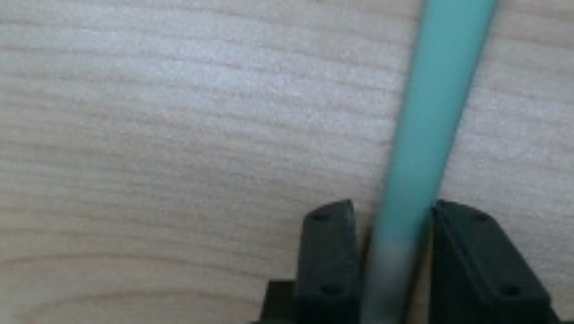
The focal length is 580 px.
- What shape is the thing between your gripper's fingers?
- Long and narrow, like a stick
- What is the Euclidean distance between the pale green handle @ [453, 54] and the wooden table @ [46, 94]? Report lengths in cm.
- around 7.9 cm
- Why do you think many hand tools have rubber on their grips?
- Rubber gives a better hold, so the tool is less likely to slip in the hand.
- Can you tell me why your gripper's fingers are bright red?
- They're not red; they're black
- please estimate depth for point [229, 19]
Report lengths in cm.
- around 11.7 cm
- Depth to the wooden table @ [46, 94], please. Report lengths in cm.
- around 12.0 cm
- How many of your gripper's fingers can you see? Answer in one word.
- Two
